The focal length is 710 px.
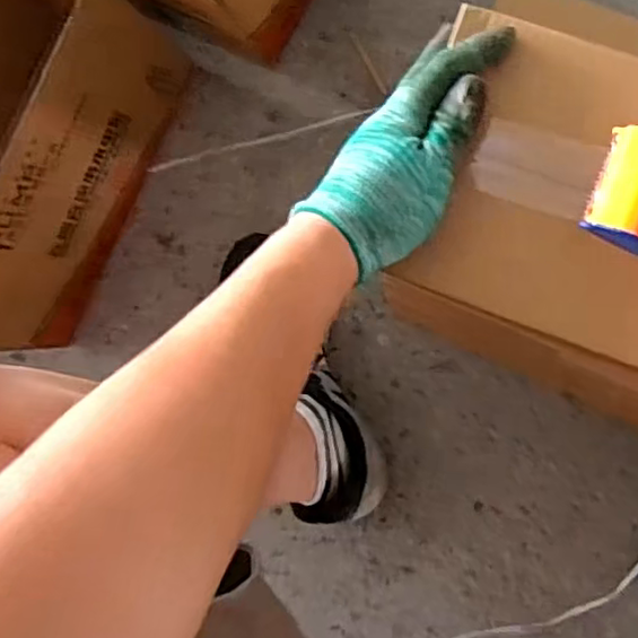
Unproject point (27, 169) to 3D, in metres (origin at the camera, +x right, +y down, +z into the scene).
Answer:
(-0.236, -0.127, 0.618)

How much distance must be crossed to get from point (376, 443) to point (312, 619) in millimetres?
187

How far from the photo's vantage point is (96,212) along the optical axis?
0.743m

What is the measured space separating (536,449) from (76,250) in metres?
0.501

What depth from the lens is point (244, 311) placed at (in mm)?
332

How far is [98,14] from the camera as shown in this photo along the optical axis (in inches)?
23.73

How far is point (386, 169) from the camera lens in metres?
0.382

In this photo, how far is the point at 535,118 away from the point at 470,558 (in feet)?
1.545

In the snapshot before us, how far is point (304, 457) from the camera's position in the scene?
62.3 centimetres

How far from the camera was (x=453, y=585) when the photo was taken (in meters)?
0.727

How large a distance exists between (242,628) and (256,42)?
0.552 m

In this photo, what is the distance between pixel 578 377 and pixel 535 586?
221mm

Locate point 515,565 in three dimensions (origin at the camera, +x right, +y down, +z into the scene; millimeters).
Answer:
(199, 239, 723)

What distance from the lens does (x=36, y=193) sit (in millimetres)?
641

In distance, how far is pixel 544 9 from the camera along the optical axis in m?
0.626

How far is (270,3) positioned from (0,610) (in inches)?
23.92

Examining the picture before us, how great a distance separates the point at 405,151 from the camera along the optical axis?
0.383m

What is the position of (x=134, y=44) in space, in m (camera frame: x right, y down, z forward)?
(-0.168, -0.258, 0.668)
